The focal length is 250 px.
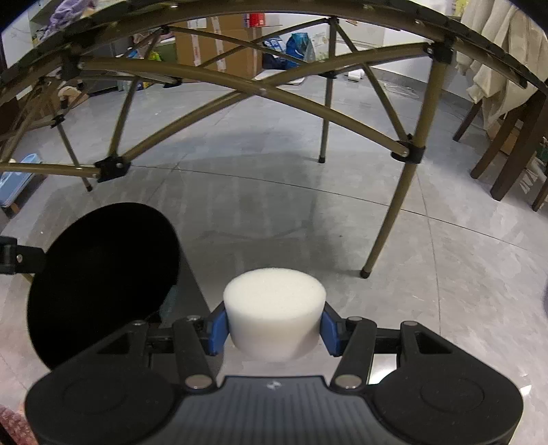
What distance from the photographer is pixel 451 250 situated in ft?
1.922

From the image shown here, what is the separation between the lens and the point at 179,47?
3.975 feet

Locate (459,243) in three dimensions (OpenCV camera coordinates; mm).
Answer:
(536, -12, 599)

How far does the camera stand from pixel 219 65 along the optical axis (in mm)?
1295

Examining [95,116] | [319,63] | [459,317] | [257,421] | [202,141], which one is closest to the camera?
[257,421]

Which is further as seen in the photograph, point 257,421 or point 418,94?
point 418,94

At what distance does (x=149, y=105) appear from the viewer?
3.988 ft

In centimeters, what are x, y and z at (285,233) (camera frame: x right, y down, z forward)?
(2.5, -3.3, 60.9)

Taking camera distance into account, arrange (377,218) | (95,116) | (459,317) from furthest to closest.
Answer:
(95,116) > (377,218) > (459,317)

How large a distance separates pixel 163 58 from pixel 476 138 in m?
2.348

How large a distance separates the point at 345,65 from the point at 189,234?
1.685ft

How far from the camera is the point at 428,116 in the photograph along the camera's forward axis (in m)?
0.244

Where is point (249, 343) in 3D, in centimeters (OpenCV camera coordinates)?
(-1.2, 4.6, 11.5)

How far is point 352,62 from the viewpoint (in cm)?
20.6

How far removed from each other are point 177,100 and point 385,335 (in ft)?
5.109

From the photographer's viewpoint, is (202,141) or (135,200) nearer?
(135,200)

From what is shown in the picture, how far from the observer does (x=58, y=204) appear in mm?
700

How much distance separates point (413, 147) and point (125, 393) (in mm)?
363

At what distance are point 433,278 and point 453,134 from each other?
106.3 cm

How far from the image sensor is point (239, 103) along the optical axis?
1.112 metres

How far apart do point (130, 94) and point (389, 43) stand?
1992 millimetres

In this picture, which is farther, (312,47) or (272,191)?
(312,47)

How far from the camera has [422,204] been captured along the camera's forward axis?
68.8 centimetres
